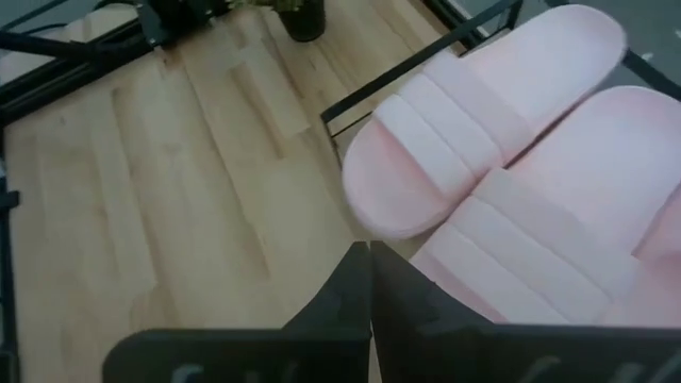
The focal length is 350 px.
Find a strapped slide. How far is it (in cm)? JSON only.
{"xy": [474, 107], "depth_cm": 22.6}
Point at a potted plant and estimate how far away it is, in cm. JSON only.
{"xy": [299, 27], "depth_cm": 53.1}
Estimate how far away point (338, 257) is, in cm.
41.2
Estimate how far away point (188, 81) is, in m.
0.570
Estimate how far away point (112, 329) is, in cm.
42.8
